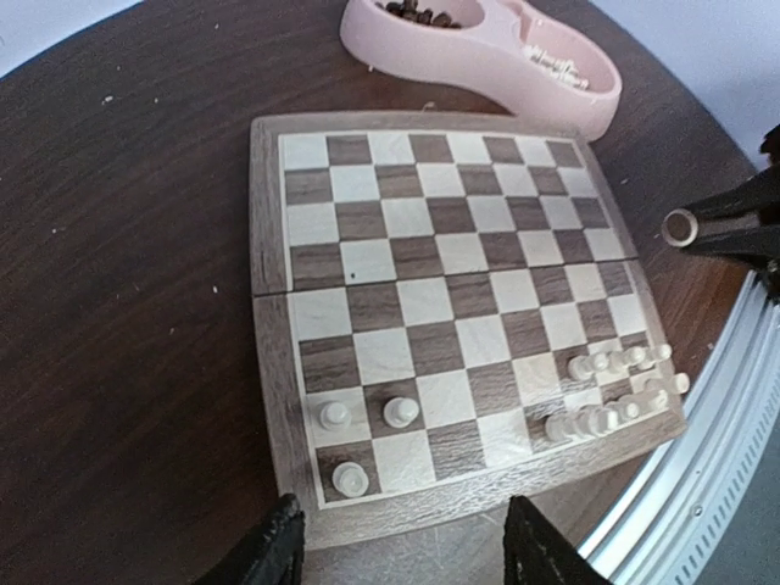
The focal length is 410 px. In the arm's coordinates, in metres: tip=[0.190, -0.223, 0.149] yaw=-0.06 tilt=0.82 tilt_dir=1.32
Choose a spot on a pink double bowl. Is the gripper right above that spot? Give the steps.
Pink double bowl: pixel (478, 57)
Spot straight below the gripper: (360, 485)
Offset right in the picture ≈ 0.087 m
Offset up in the picture ≈ 0.347 m
Picture right, in the arm's axes = (cos(yaw), sin(yaw)) = (cos(-0.06), sin(-0.06)) = (0.998, -0.060)
Picture up, in the arm's axes = (-sin(yaw), cos(yaw)) = (0.060, 0.998)
Move = offset right × picture right + offset up × picture up = 0.087 × (0.998, -0.060) + 0.347 × (0.060, 0.998) = (0.108, 0.341) m
New position = tip + move = (0.190, -0.223) + (0.108, 0.341) = (0.298, 0.118) m
Length of the move = √(0.108² + 0.341²) = 0.358 m
Lined up (within 0.02 m)? 0.358 ≥ 0.02, so no
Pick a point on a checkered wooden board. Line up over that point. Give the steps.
Checkered wooden board: pixel (453, 261)
Spot straight below the gripper: (360, 485)
Offset right in the picture ≈ 0.054 m
Offset up in the picture ≈ 0.134 m
Picture right, in the arm's axes = (cos(yaw), sin(yaw)) = (cos(-0.06), sin(-0.06)) = (0.998, -0.060)
Picture up, in the arm's axes = (-sin(yaw), cos(yaw)) = (0.060, 0.998)
Move = offset right × picture right + offset up × picture up = 0.054 × (0.998, -0.060) + 0.134 × (0.060, 0.998) = (0.062, 0.130) m
New position = tip + move = (0.190, -0.223) + (0.062, 0.130) = (0.252, -0.093) m
Length of the move = √(0.062² + 0.130²) = 0.144 m
Lined up before the move (within 0.02 m)? 0.144 ≥ 0.02, so no
